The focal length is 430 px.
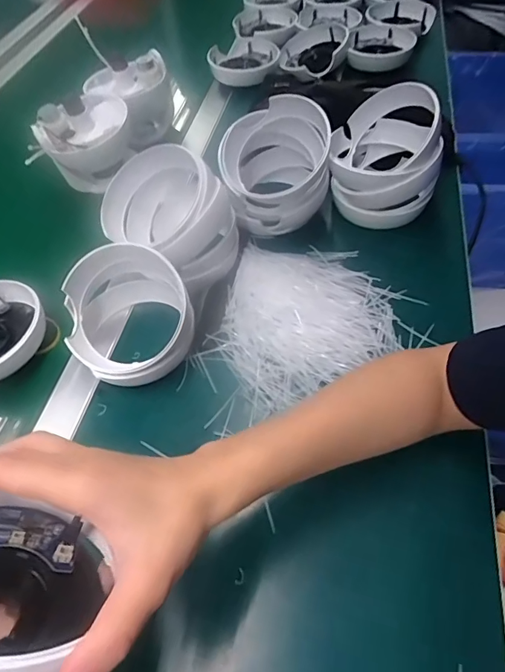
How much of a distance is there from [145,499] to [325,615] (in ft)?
0.612

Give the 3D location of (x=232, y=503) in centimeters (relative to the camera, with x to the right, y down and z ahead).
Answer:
(-1.0, 8.9, 22.9)

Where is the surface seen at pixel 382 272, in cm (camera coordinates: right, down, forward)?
(14.0, -6.8, 46.4)

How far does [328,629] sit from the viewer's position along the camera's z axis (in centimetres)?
30.1

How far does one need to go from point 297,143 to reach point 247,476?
1.381 ft

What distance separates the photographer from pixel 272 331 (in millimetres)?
427

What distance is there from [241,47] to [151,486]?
0.781m

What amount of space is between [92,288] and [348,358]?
25.4 centimetres

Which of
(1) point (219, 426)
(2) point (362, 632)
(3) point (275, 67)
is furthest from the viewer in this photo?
(3) point (275, 67)

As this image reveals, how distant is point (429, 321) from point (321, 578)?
0.833 feet

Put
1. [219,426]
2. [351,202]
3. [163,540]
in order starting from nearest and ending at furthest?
[163,540] → [219,426] → [351,202]

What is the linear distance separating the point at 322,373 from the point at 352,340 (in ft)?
0.155

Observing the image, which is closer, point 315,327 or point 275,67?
point 315,327

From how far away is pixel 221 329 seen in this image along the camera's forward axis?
0.439 metres

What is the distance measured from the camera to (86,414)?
1.289 feet

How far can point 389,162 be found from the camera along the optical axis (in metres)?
0.544

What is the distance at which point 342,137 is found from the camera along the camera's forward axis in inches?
20.37

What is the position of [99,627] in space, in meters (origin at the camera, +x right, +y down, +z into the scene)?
(-0.061, 0.116, 0.171)

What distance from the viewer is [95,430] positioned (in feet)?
1.258

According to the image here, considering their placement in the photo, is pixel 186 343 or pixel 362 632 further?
pixel 186 343

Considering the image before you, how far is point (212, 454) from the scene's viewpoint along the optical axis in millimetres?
243

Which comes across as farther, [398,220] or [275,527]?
[398,220]

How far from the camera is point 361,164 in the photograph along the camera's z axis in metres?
0.553
